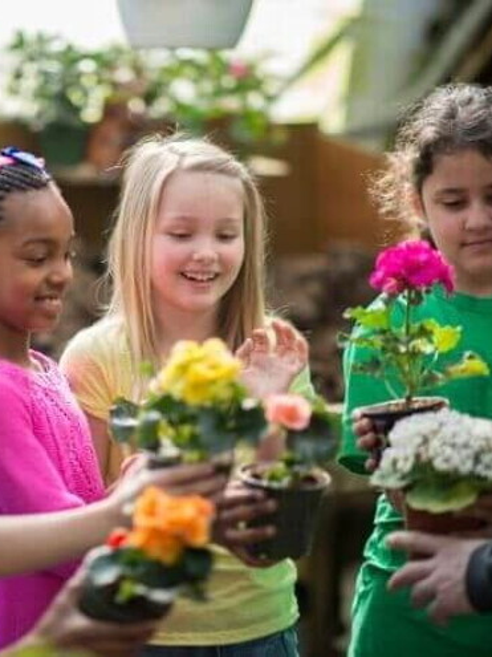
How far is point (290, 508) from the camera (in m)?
2.81
